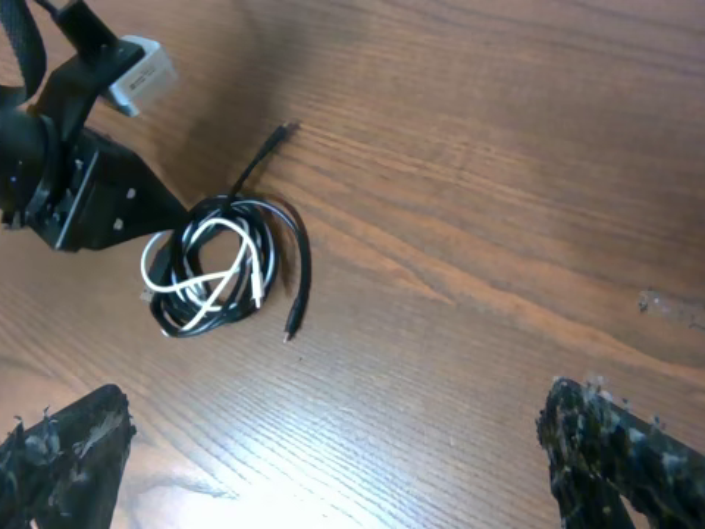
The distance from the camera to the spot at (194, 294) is 36.0 cm.
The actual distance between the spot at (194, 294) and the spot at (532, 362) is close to 24.2 cm.
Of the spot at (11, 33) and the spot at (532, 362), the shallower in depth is the spot at (11, 33).
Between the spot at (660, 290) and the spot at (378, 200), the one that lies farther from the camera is the spot at (378, 200).
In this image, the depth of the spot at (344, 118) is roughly 37.0 cm.
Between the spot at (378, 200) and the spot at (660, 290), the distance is 18.4 cm.
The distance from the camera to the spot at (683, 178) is 30.1 cm.
